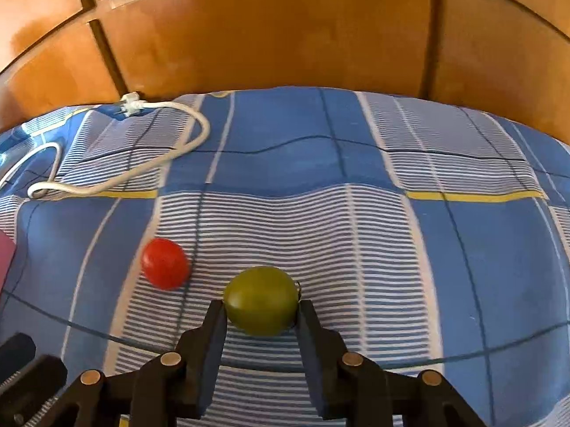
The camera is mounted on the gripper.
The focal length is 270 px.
<question>How far should the red fruit at (164, 262) move left/right, up/down and forward/back, in the camera's frame, to reach where the green round fruit at (260, 298) is?
A: left: 4.9 cm, down: 1.2 cm, back: 2.4 cm
B: right: 4.9 cm, down: 1.2 cm, back: 2.4 cm</question>
<answer>B</answer>
<question>width of the green round fruit at (260, 298) more than 1 cm?
A: Yes
B: No</question>
<answer>A</answer>
